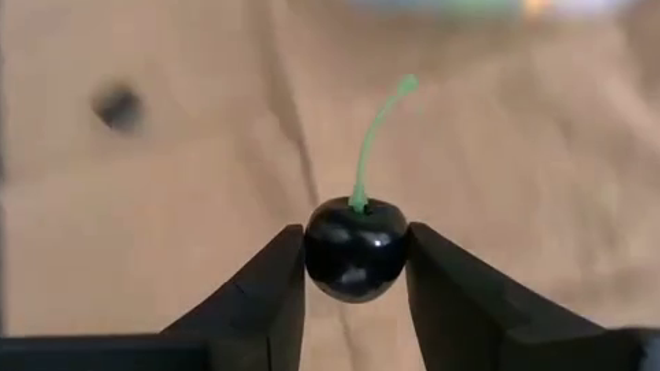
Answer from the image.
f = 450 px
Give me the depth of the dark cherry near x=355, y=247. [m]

approx. 0.096 metres

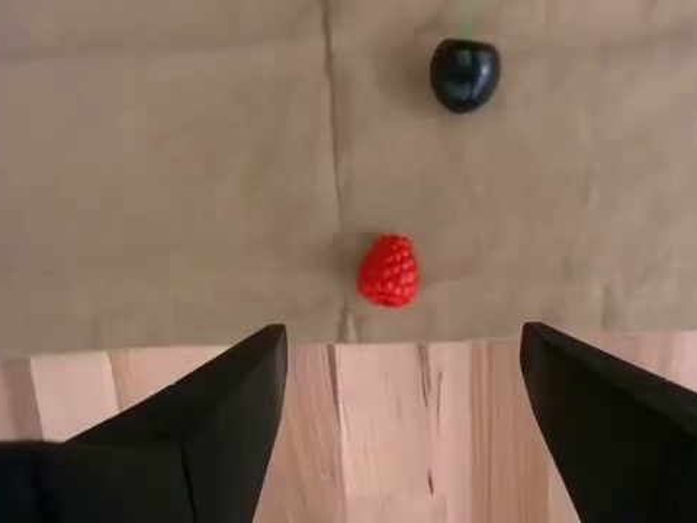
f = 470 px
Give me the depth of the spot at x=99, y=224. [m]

approx. 0.193 metres

